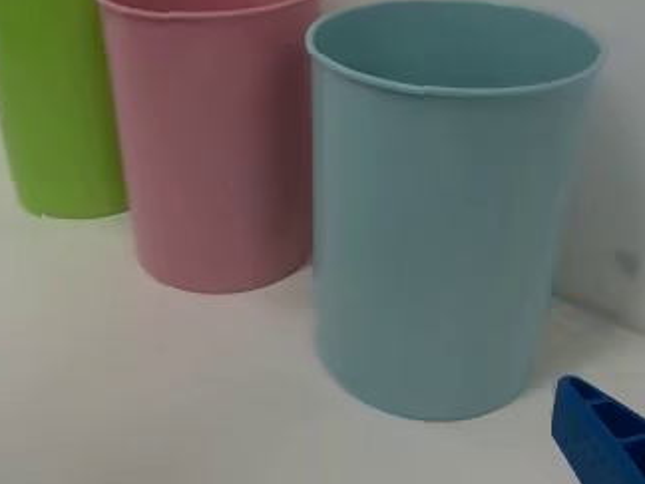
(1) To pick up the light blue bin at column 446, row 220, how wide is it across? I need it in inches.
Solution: 5.7 inches
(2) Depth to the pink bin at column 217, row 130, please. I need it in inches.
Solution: It's about 21.1 inches away.
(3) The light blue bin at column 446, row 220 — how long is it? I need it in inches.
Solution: around 10.5 inches
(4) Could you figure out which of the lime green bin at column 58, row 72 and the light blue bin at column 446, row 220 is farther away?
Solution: The lime green bin is further away.
